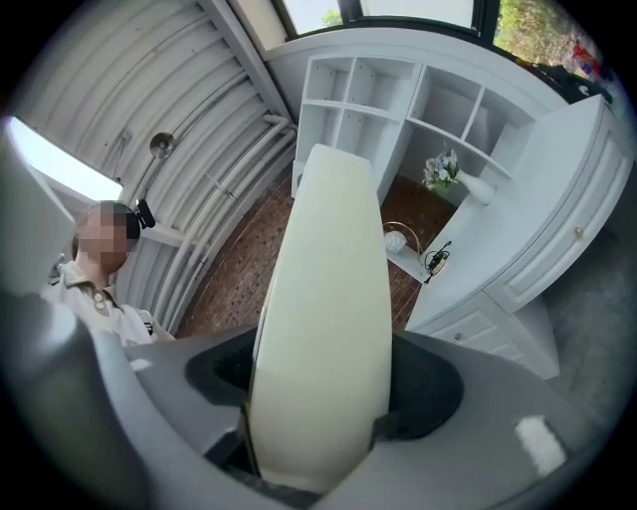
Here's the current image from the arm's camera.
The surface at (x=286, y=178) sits 1.56 m from the camera.
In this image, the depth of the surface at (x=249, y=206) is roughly 1.58 m.
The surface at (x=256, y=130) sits 1.38 m from the camera.
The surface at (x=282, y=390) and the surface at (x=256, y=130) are 2.11 m apart.
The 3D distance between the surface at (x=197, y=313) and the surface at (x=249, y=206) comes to 1.44 m.
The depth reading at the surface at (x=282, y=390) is 0.05 m.
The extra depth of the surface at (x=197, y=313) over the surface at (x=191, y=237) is 0.28 m.
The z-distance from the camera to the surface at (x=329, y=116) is 0.84 m.
